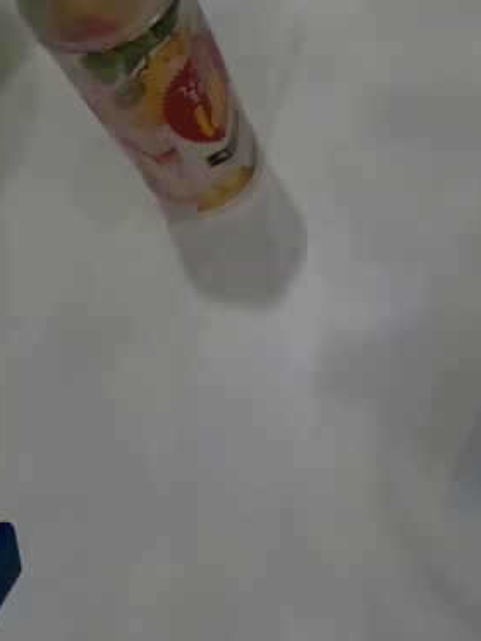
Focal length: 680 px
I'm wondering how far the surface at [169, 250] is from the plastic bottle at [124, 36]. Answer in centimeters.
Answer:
15 cm.
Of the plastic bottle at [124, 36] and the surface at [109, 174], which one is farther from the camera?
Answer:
The surface at [109, 174].
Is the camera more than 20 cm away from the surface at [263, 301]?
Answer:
Yes.
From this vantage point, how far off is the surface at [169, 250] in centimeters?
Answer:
40 cm.
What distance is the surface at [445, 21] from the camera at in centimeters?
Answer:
40 cm.
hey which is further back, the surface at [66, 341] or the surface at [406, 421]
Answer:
The surface at [66, 341].
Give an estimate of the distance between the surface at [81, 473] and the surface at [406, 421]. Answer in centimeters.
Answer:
18 cm.
